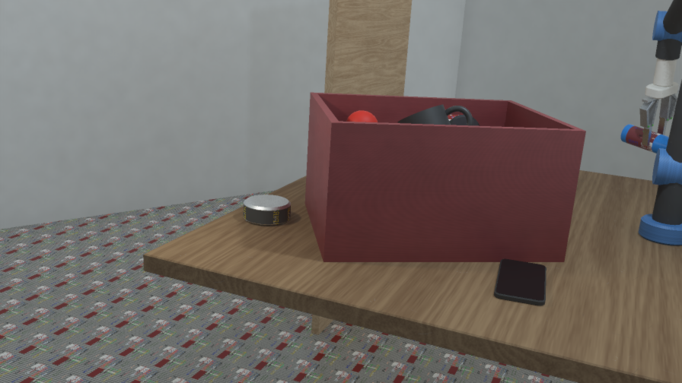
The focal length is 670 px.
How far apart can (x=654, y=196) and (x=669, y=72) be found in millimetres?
288

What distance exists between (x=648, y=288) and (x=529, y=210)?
210mm

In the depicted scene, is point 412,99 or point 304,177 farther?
point 304,177

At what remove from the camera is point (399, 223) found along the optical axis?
1.046 m

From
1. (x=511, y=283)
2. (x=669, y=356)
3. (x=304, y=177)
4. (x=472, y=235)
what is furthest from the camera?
(x=304, y=177)

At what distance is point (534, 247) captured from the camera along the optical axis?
1.092 meters

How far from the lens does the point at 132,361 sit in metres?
2.451

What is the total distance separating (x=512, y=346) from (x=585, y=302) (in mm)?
192

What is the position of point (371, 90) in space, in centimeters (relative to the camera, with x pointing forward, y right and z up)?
(281.4, 12.9, 42.2)

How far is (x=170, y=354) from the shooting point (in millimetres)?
2513

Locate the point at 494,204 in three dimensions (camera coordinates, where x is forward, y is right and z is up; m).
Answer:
(1.060, 0.241, -0.020)

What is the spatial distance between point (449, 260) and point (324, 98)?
39.7 centimetres

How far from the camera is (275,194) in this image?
1.378m

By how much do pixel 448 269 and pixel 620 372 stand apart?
0.321 metres

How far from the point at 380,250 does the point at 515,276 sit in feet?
0.682

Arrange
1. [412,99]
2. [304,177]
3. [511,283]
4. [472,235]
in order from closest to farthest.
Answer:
1. [511,283]
2. [472,235]
3. [412,99]
4. [304,177]

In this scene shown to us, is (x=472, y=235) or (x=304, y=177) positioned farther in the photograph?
(x=304, y=177)

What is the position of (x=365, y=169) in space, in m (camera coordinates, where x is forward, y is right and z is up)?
(1.012, 0.037, 0.033)

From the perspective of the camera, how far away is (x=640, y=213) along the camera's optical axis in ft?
4.601

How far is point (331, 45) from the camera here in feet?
7.879

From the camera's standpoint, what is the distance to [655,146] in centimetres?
161.8

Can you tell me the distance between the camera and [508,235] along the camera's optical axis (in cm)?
107.9

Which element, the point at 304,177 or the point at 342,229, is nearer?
the point at 342,229
